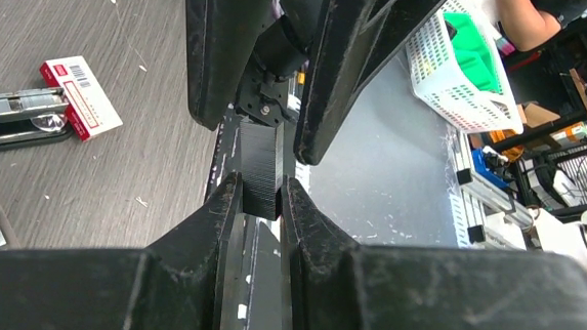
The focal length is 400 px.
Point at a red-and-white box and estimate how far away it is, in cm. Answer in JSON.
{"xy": [92, 116], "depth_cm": 32.3}
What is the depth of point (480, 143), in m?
2.878
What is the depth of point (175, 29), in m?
0.451
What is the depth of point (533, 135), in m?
3.086
